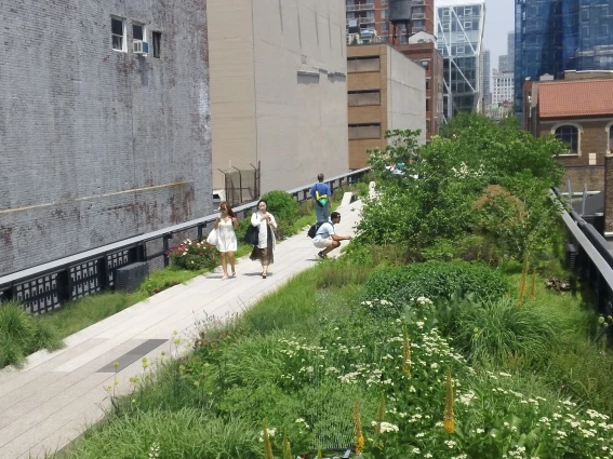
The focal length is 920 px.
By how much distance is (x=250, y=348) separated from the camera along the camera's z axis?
9382mm

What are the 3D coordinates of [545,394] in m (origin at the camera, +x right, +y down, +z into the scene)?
(2.15, 1.49, 8.29)

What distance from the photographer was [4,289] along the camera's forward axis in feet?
43.0

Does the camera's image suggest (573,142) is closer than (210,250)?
No

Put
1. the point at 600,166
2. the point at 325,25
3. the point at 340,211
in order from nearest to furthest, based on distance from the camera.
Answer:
the point at 340,211 → the point at 325,25 → the point at 600,166

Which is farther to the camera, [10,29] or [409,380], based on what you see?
[10,29]

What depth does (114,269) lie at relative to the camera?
670 inches

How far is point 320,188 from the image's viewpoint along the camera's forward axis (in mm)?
22396

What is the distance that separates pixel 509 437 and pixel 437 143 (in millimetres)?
11947

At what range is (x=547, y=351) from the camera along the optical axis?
993 centimetres

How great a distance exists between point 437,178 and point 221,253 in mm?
4424

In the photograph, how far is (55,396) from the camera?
387 inches

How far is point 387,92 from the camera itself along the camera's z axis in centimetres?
6973

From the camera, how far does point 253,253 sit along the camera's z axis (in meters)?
17.8

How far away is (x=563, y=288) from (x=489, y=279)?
12.5ft

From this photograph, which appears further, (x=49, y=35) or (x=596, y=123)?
(x=596, y=123)

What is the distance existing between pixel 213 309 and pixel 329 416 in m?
7.42

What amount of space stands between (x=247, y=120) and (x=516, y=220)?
20514 mm

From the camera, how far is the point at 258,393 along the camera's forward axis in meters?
7.80

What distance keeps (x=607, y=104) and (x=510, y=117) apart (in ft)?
56.2

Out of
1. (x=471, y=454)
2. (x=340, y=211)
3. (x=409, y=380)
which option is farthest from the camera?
(x=340, y=211)

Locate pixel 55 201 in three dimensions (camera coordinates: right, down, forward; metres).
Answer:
(-5.19, -0.58, 18.83)

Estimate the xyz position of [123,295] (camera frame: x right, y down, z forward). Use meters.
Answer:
(-3.21, 1.16, 16.01)
